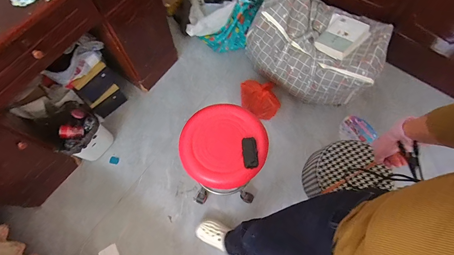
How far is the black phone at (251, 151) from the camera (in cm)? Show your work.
Edge pixels: (248, 137), (251, 169)
Actual span across the view ≈ 11.0 cm
Apparent span = √((251 - 248)² + (169 - 137)²) = 32 px
Focal length ≈ 260 px
Distance from the camera = focal length · actual span / apparent span = 260 · 11.0 / 32 = 89.4 cm
